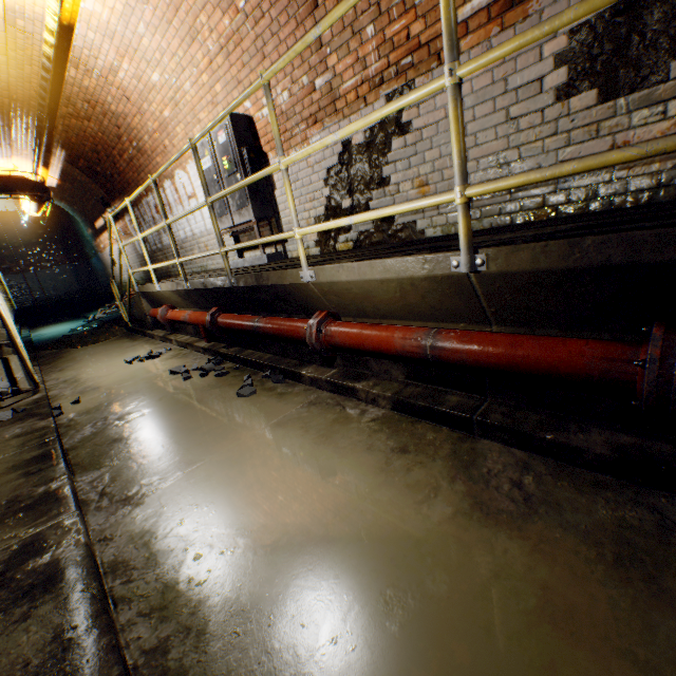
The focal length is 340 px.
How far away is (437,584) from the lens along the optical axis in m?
1.14

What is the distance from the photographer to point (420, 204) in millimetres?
1668

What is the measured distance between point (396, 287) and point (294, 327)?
46.3 inches

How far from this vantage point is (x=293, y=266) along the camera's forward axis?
294 centimetres

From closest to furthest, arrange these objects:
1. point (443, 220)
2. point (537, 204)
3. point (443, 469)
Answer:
point (443, 469), point (537, 204), point (443, 220)

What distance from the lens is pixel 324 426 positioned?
224 centimetres

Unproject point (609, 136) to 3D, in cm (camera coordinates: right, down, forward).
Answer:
(172, -127, 214)

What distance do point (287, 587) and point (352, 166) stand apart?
11.9ft

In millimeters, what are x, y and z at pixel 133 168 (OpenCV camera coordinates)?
(-4613, -3826, 7629)

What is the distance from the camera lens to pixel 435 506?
1452 mm

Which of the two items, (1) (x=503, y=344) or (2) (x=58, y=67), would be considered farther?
(2) (x=58, y=67)

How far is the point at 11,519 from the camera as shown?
5.57 ft

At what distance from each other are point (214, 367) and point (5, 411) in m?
1.90

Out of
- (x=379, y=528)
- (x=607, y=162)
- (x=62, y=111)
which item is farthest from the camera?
(x=62, y=111)

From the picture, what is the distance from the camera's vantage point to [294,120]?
3943mm

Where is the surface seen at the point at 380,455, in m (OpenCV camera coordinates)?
(0.23, 0.64, 1.84)

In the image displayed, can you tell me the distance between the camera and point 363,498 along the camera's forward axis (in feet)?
5.17

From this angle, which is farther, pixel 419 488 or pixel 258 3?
pixel 258 3

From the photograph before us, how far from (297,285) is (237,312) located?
1685 millimetres

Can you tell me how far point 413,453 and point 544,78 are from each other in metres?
2.58

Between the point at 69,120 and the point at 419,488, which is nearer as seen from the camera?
the point at 419,488

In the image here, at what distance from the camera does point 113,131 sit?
688 centimetres

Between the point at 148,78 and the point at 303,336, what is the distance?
529cm
